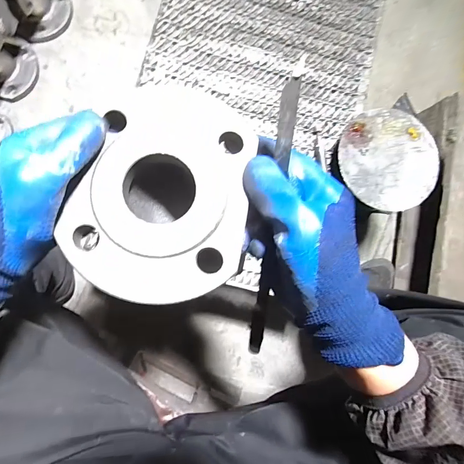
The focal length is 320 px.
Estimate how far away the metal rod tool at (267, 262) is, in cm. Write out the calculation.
Edges: (295, 67), (250, 353)
Real size across the line of sight ≈ 23.5 cm
Size in pixels = √((295 - 250)² + (353 - 67)²) = 290 px
Depth = focal length × real size / size in pixels = 320 × 23.5 / 290 = 25.9 cm
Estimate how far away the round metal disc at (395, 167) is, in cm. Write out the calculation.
Edges: (390, 108), (390, 212)
Real size across the line of sight ≈ 17.0 cm
Size in pixels = 212 - 108 = 104 px
Depth = focal length × real size / size in pixels = 320 × 17.0 / 104 = 52.3 cm
